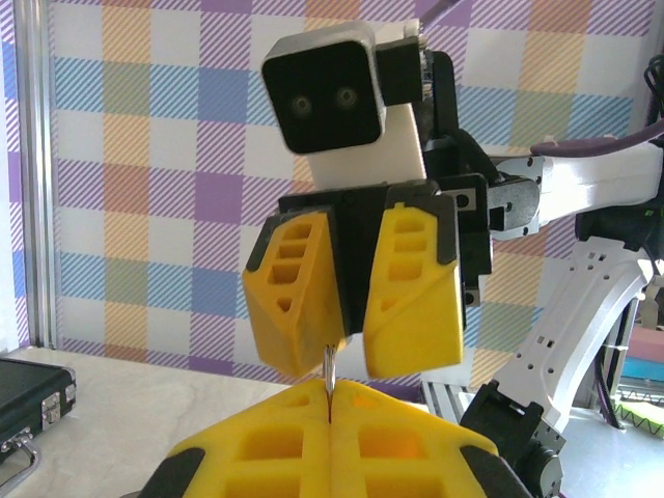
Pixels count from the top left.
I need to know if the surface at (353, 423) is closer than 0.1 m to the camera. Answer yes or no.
Yes
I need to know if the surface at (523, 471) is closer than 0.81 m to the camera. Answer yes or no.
Yes
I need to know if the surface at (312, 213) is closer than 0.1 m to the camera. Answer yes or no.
No
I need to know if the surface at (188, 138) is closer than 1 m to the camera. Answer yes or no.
Yes
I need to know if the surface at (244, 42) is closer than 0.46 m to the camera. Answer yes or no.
No
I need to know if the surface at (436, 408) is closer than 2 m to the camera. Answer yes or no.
Yes
